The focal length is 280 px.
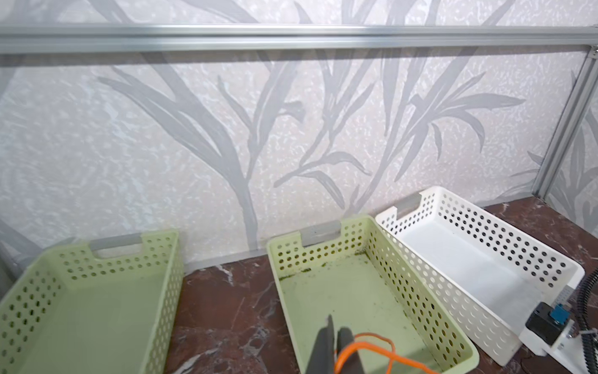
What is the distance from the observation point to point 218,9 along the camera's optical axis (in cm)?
42.4

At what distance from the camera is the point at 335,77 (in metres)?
0.50

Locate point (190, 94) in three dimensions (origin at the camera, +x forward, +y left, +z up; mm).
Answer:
(473, 167, 136)

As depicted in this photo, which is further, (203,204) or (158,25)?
(203,204)

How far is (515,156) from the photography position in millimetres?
690

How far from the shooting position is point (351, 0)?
448 millimetres

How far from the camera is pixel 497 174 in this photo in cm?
70.8

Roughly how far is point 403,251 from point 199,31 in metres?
0.46

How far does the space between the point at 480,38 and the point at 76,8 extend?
61.7 centimetres

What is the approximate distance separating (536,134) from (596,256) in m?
0.30

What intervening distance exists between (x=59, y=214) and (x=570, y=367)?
2.414 feet

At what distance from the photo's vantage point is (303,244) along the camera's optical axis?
1.757 feet

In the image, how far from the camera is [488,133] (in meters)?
0.64

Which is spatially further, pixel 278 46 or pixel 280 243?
pixel 280 243

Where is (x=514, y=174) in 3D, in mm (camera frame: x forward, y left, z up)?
(722, -605, 32)

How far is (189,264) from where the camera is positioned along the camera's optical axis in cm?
62.7

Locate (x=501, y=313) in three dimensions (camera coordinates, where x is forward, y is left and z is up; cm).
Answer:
(44.9, -34.8, -20.3)

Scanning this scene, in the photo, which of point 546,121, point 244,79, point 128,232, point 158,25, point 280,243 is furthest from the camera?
point 546,121

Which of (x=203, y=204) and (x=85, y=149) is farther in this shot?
(x=203, y=204)

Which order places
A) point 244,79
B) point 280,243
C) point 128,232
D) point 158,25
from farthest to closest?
point 128,232, point 280,243, point 244,79, point 158,25

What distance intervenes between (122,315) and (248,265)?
0.21 metres

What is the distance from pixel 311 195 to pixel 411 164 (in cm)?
24.3

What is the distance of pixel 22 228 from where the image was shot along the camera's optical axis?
52.3 centimetres
